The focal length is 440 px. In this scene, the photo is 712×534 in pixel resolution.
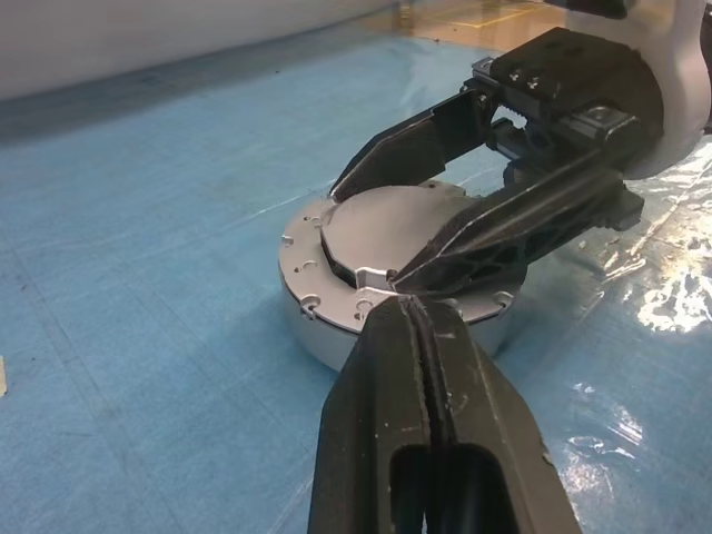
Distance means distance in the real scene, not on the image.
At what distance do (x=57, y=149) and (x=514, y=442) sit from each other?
444 millimetres

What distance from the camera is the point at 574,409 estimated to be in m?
0.149

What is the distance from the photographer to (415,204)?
17.0 cm

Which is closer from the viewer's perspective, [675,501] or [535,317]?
[675,501]

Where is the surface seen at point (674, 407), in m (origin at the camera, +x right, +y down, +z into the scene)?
(0.109, 0.047, 0.147)

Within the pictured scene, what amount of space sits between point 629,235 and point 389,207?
0.468 ft

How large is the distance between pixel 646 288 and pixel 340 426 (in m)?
0.188

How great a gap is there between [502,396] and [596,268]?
16.9cm

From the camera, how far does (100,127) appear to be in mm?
416

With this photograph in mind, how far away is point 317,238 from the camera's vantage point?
170mm

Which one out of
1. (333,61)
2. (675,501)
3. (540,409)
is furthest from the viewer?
(333,61)

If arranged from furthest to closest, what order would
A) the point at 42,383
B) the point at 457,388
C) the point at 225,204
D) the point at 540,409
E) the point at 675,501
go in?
the point at 225,204 > the point at 42,383 > the point at 540,409 > the point at 675,501 > the point at 457,388

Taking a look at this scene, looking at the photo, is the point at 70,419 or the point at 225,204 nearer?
the point at 70,419

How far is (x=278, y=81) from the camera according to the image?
0.503m

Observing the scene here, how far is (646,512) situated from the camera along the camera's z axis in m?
0.122

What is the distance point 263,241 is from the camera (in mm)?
244

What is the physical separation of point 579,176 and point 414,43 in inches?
22.40

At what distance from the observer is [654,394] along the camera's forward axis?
0.498ft

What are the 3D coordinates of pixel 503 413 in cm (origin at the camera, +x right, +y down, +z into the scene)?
(2.2, 2.1, 6.4)

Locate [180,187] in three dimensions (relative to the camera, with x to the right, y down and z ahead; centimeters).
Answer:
(-12.2, -5.8, 30.6)

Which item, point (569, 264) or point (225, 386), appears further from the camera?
point (569, 264)

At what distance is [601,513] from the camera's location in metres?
0.123

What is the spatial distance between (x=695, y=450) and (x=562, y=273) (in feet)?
0.296
